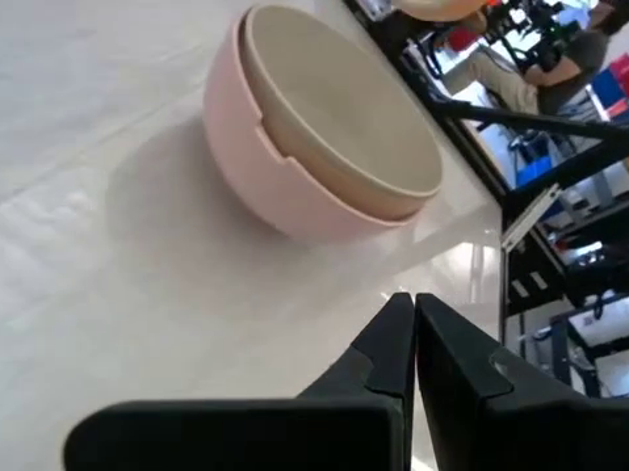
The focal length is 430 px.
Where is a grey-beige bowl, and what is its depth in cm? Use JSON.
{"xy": [343, 118], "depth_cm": 36.6}
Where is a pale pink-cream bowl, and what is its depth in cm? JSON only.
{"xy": [259, 144], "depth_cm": 22.9}
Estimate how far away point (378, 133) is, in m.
0.370
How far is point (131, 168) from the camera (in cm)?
26.1
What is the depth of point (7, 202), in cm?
20.1
